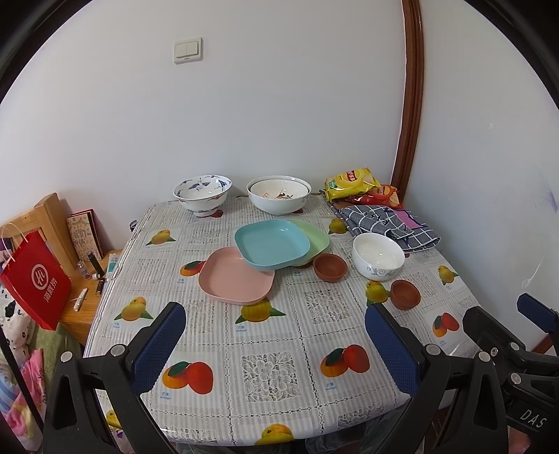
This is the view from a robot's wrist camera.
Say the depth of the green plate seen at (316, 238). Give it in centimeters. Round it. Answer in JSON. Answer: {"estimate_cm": 53}
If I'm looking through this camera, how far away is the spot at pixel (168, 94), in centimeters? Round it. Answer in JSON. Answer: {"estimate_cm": 50}
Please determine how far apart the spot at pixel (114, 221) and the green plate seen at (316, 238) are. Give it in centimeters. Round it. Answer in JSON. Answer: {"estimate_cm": 79}
